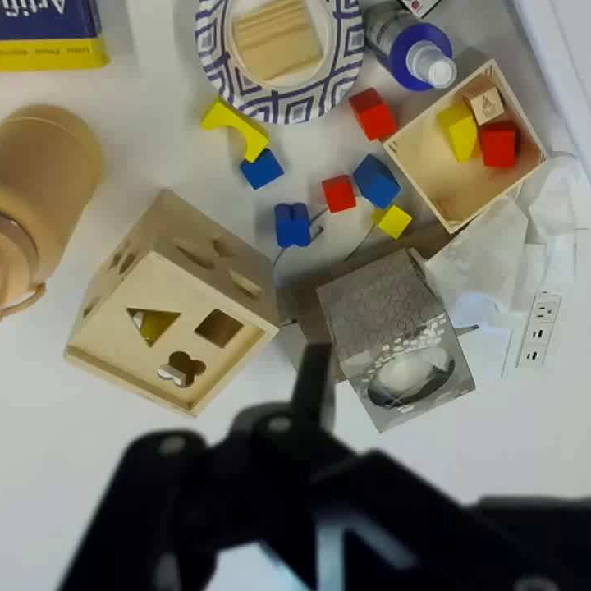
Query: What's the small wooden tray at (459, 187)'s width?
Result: I'd estimate 14.0 cm.
